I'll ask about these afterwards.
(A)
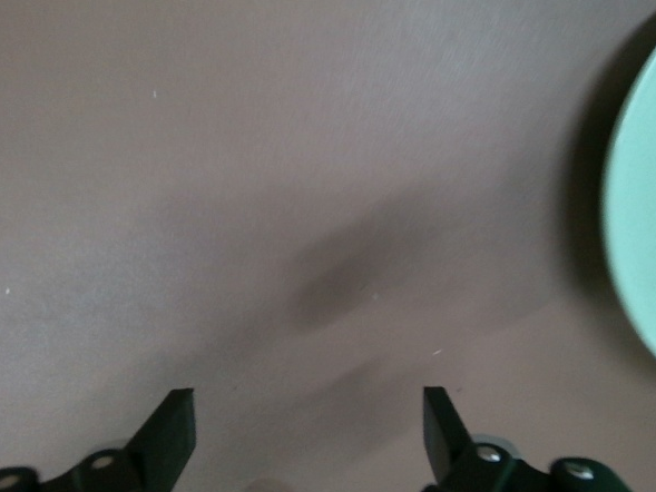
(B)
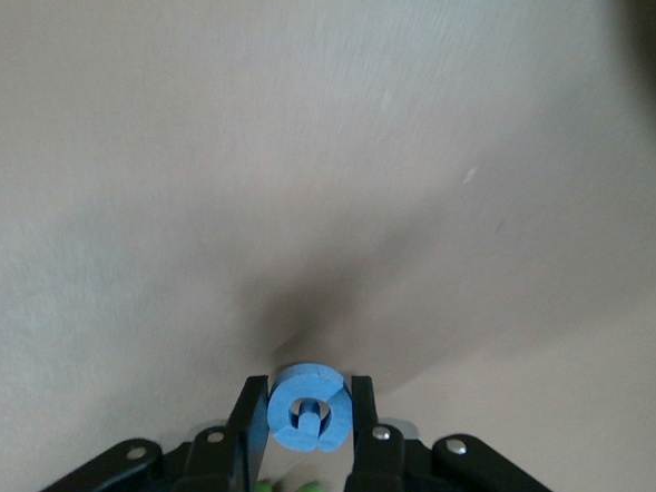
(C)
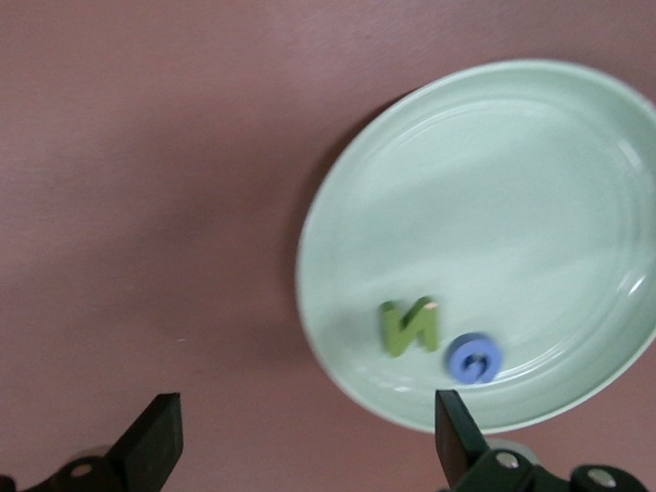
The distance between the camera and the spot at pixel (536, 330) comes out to 250 millimetres.
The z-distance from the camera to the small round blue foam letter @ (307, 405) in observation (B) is 147 millimetres.
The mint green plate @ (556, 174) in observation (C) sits 217 millimetres from the camera.
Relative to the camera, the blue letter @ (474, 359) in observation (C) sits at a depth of 251 millimetres.
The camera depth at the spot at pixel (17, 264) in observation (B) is 156 millimetres.
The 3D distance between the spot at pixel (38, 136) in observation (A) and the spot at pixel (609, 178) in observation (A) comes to 241 millimetres.
